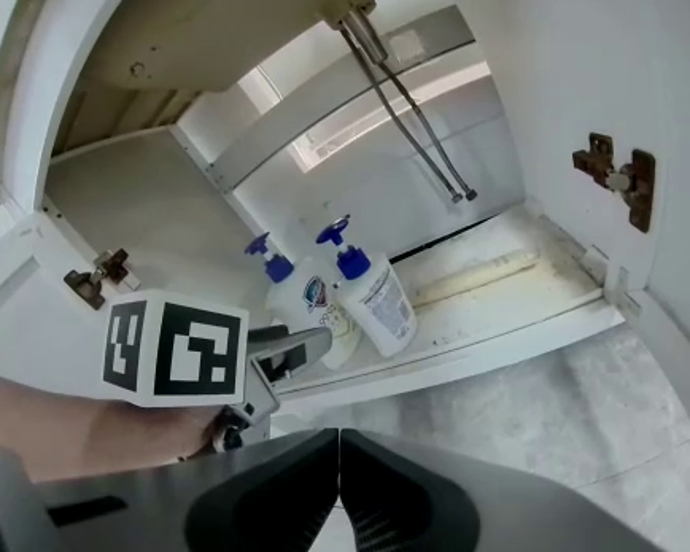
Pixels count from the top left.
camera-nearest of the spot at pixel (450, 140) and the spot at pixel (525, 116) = spot at pixel (525, 116)
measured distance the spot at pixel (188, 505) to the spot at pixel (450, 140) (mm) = 673
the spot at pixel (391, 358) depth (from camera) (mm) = 288
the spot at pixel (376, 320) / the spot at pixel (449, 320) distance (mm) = 99
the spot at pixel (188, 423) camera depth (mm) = 136
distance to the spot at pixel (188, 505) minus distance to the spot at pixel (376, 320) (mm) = -220
